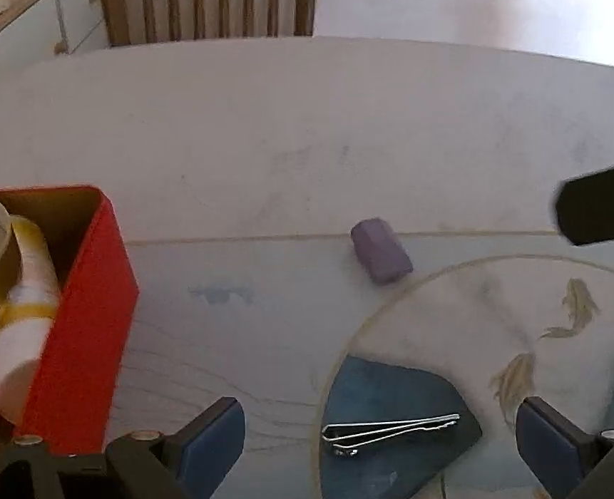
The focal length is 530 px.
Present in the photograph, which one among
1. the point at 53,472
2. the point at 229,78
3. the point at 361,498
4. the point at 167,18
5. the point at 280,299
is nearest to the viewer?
the point at 53,472

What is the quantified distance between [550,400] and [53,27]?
884 millimetres

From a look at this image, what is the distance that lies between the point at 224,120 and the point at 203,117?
0.02m

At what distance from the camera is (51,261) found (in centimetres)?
25.1

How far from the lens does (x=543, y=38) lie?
1.13m

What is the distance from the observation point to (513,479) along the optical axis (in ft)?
0.64

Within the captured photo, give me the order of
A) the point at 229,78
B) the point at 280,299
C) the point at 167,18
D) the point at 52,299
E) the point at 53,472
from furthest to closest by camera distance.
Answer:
1. the point at 167,18
2. the point at 229,78
3. the point at 280,299
4. the point at 52,299
5. the point at 53,472

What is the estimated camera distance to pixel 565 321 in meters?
0.26

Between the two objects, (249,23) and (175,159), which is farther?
(249,23)

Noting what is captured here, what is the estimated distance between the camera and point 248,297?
275 mm

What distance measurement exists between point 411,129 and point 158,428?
0.919ft

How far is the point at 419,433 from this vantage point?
0.21 metres

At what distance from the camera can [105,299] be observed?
9.11 inches

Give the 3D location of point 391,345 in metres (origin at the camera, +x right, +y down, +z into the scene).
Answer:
(0.040, 0.046, 0.250)

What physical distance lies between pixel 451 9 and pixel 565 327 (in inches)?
41.00

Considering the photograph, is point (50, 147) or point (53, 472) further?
point (50, 147)

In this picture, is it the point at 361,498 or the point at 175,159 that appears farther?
the point at 175,159

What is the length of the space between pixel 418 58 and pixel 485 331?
326 mm

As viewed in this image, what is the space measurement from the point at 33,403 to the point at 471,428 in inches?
6.94

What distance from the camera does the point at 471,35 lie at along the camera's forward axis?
1.14m

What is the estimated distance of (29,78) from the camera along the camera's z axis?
1.629ft

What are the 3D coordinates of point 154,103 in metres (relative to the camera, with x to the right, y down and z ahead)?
(-0.131, -0.123, 0.429)

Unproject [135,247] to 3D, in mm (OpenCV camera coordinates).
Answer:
(-101, -2, 305)
